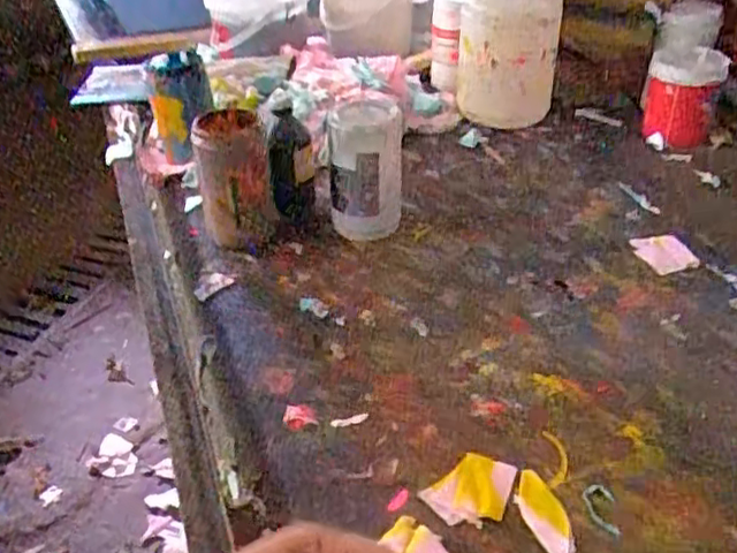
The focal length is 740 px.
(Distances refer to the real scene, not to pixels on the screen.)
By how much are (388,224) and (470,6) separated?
372mm

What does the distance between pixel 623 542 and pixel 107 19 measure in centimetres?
139.6

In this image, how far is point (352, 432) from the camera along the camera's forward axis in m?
0.73

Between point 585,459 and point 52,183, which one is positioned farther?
point 52,183

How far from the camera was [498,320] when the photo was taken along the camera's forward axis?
0.88 meters

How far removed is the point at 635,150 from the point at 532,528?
821 mm

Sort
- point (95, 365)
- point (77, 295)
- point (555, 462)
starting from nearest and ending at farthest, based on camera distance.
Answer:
point (555, 462) → point (95, 365) → point (77, 295)

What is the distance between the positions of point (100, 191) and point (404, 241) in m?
1.68

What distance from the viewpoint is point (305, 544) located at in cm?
42.1

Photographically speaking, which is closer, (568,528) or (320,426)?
(568,528)

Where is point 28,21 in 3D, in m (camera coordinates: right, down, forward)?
(-1.169, -0.876, 2.533)

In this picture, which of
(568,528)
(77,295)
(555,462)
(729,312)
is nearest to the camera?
(568,528)

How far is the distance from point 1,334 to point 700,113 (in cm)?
194.6

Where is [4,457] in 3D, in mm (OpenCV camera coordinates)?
(-920, 458, 1860)

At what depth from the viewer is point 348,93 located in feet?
3.86

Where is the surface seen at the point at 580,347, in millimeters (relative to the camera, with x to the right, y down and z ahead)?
(244, 81, 849)

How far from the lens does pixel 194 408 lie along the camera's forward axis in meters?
0.76

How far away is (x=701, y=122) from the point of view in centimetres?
121.7

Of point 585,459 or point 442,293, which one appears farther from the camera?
point 442,293

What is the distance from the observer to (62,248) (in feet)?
7.74

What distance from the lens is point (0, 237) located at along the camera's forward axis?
2337 millimetres

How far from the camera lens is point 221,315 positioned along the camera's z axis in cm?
88.7

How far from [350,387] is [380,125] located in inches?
12.83
